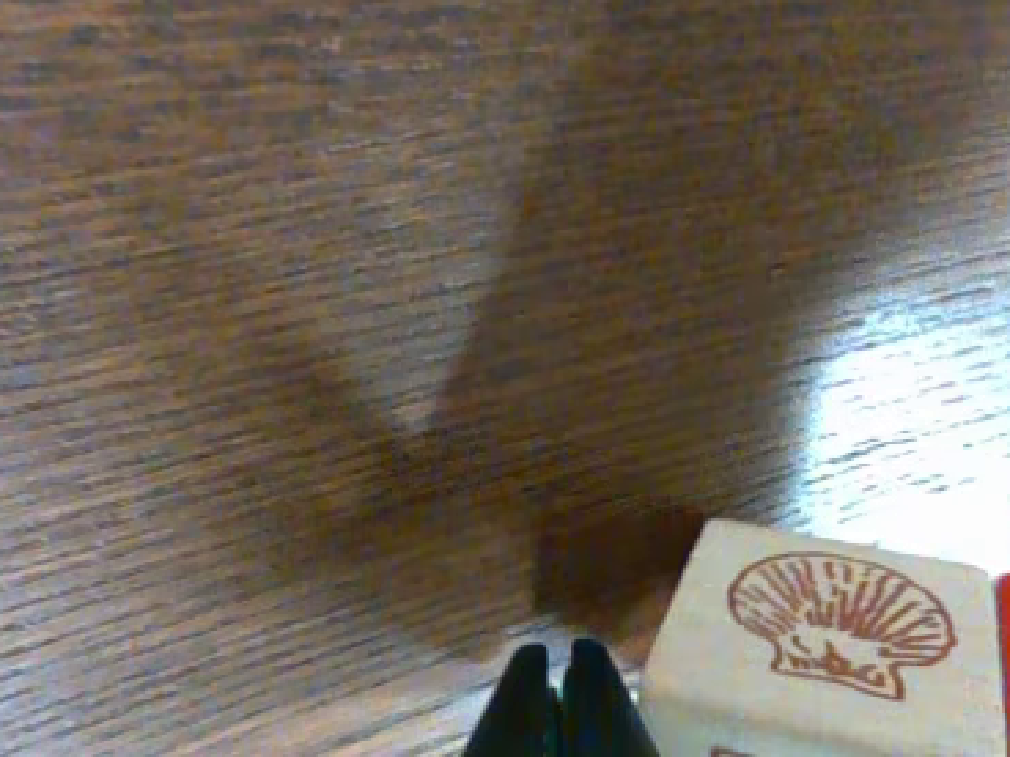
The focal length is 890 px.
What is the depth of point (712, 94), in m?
0.085
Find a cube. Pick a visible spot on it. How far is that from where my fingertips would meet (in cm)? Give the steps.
Where the fingertips would meet: at (561, 691), depth: about 9.5 cm
Cube: at (821, 676), depth: about 8.3 cm
Ahead = object depth - fingertip depth = 8.3 - 9.5 = -1.2 cm
Right of the fingertips: about 2.5 cm
Down from the fingertips: about -0.6 cm
Straight-line distance = sqrt(ahead^2 + right^2 + down^2) = sqrt((-1.2)^2 + 2.5^2 + (-0.6)^2) = 2.8 cm
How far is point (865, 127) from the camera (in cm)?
9.3
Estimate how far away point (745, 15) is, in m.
0.083
